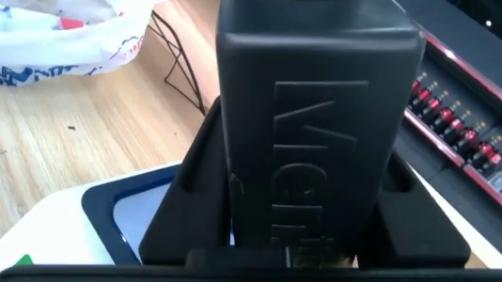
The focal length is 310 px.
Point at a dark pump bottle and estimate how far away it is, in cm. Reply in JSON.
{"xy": [320, 41], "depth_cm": 5.3}
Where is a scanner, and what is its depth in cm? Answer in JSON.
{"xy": [295, 181], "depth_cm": 6.9}
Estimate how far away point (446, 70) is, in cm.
282.8
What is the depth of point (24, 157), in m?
0.218
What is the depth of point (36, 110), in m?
0.258
